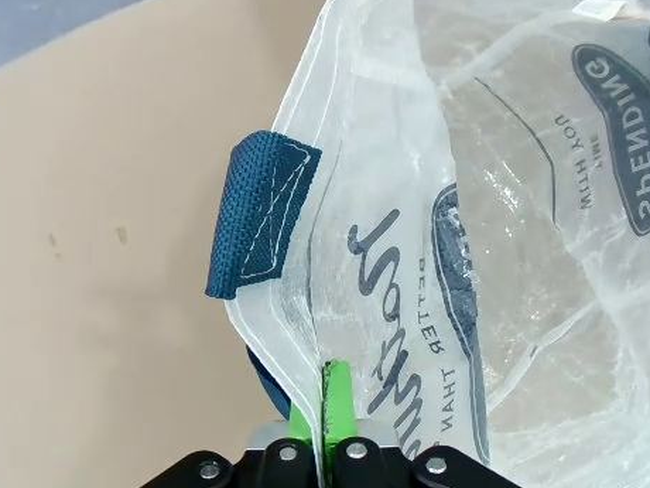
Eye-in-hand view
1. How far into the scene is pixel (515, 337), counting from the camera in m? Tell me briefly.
Roughly 0.371 metres.
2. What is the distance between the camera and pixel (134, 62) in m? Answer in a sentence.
It's roughly 0.392 metres from the lens.
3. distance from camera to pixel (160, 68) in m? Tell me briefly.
Somewhere near 0.394 metres.
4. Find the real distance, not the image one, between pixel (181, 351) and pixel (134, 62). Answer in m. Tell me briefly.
About 0.239 metres apart.
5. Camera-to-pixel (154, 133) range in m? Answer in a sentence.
It's roughly 0.388 metres from the lens.
